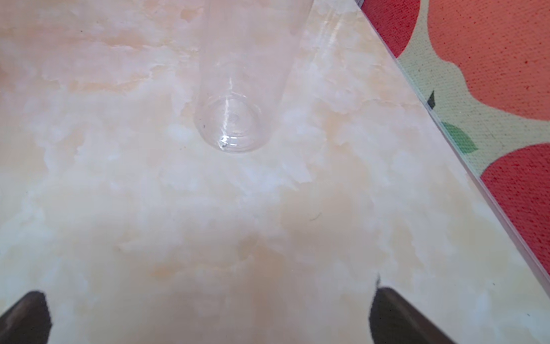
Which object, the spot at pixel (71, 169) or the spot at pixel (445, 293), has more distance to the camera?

spot at pixel (445, 293)

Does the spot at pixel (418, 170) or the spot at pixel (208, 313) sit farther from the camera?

spot at pixel (418, 170)

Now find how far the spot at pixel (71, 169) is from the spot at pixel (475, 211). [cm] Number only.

25.9

